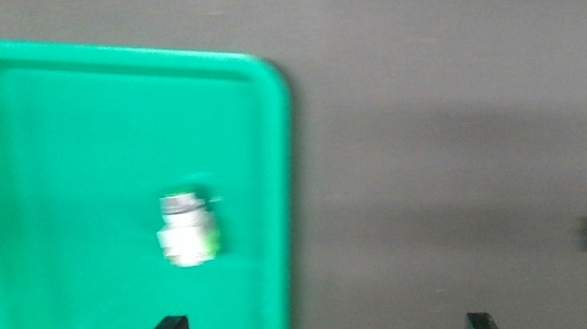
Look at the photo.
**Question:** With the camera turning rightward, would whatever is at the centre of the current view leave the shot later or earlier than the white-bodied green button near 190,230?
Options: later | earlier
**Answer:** later

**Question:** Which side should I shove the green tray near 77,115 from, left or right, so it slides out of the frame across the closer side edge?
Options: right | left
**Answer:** right

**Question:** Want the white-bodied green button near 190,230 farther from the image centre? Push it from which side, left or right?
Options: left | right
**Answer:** right

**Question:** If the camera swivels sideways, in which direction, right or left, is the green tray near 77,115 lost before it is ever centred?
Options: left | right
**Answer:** right

